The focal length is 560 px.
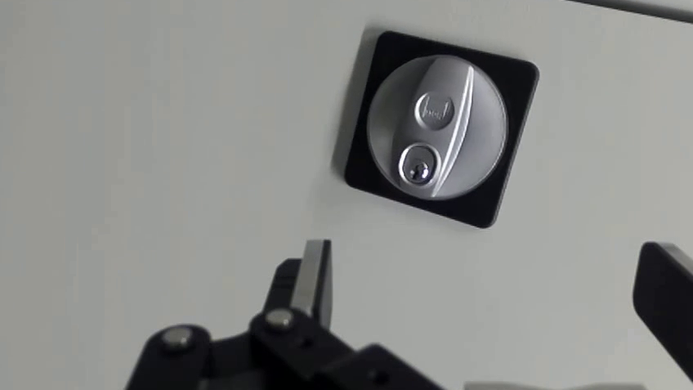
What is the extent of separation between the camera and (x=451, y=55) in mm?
286

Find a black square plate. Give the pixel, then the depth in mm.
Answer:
[480,208], 286 mm

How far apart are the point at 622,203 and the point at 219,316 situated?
24.1 centimetres

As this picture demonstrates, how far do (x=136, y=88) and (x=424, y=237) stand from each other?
20.6 cm

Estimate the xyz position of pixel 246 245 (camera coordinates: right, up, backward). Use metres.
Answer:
(-0.060, -0.031, -0.343)

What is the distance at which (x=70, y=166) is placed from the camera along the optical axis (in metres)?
0.385

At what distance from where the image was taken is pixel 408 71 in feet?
0.962

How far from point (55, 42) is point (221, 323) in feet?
0.717

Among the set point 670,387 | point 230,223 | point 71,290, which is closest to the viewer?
point 670,387

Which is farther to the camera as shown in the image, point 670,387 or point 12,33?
point 12,33

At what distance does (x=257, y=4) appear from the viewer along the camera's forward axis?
328 millimetres

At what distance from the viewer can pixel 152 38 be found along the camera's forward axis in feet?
1.166

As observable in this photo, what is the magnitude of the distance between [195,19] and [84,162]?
0.124 m

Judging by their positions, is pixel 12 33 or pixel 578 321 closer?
pixel 578 321

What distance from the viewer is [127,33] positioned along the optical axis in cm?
36.2

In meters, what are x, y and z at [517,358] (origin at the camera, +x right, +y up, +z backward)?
(0.090, -0.086, -0.290)

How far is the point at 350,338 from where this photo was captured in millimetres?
323

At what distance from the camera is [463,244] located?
29.6 cm
